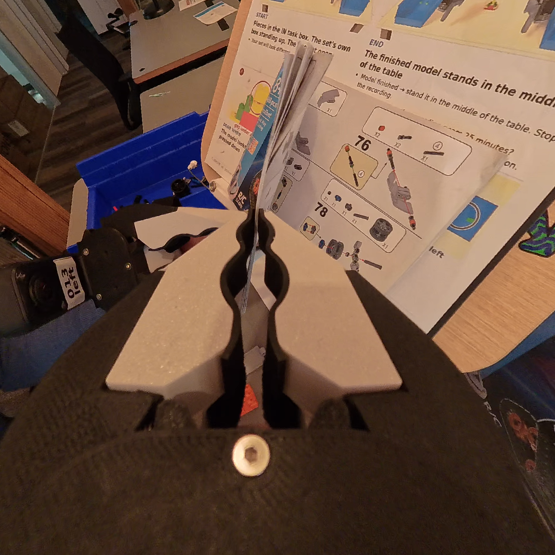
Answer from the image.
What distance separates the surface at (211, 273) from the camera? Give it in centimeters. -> Around 9.3 centimeters.
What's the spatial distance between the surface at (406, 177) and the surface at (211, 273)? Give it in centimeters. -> Around 15.9 centimeters.
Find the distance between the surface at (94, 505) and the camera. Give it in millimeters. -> Around 46 millimeters.
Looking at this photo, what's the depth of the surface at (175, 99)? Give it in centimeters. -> Around 147.7 centimeters.
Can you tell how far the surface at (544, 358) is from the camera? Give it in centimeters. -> Around 22.4 centimeters.
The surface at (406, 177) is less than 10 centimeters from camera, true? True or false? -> False.
